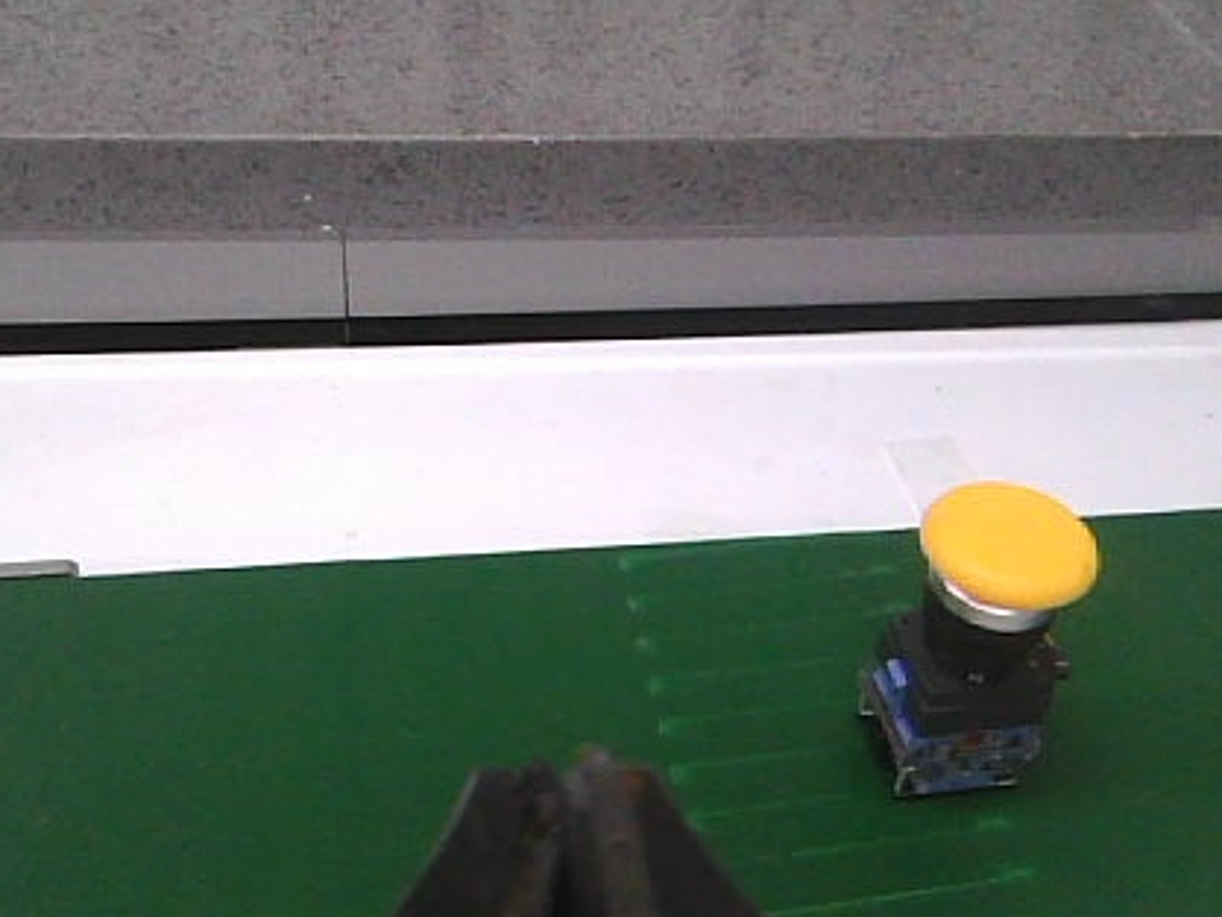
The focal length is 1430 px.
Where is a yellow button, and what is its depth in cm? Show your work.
Pixel: (1003, 540)
Edges: (924, 544), (1094, 544)
Size in the image = 1094 − 924 = 170 px
True size ≈ 3.6 cm
Distance from the camera = focal length × true size ÷ size in the image = 1430 × 3.6 ÷ 170 = 30.3 cm
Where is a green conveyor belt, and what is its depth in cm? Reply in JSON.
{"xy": [45, 830], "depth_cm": 33.3}
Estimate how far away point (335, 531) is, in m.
0.514
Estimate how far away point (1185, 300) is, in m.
0.652
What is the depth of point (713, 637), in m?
0.391
